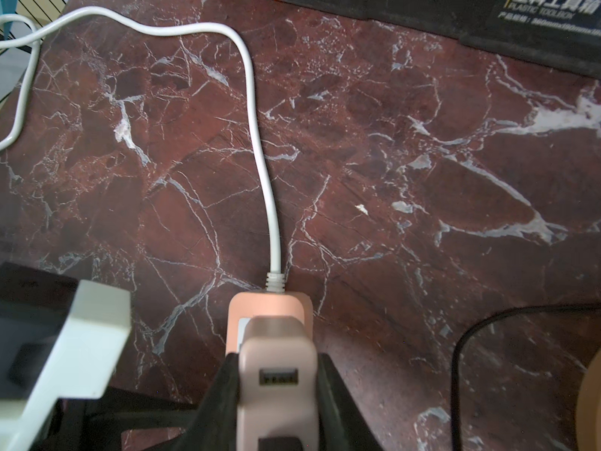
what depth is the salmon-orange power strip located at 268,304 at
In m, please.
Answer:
It's roughly 0.152 m from the lens.
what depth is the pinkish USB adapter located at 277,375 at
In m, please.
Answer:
It's roughly 0.080 m from the lens.
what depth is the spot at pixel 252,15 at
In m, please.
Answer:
It's roughly 0.238 m from the lens.
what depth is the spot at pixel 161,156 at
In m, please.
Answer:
It's roughly 0.230 m from the lens.
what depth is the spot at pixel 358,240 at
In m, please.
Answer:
It's roughly 0.181 m from the lens.
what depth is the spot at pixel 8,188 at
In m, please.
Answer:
It's roughly 0.270 m from the lens.
